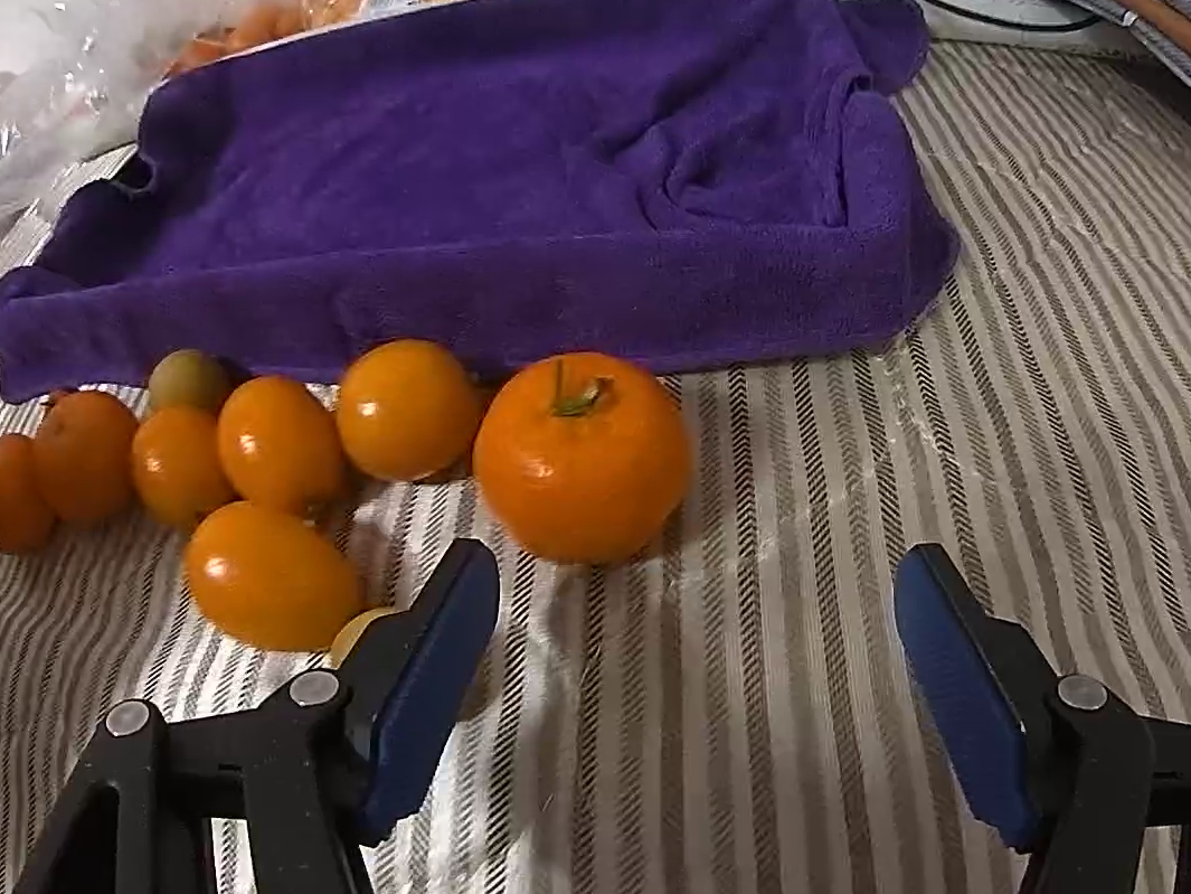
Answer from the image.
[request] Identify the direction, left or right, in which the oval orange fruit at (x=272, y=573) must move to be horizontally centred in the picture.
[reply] right
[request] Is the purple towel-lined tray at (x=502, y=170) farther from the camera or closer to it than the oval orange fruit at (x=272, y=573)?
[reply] farther
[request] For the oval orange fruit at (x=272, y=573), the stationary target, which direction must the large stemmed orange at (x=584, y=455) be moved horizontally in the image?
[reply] left
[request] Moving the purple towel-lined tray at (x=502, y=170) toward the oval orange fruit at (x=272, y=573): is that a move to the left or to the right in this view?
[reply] left
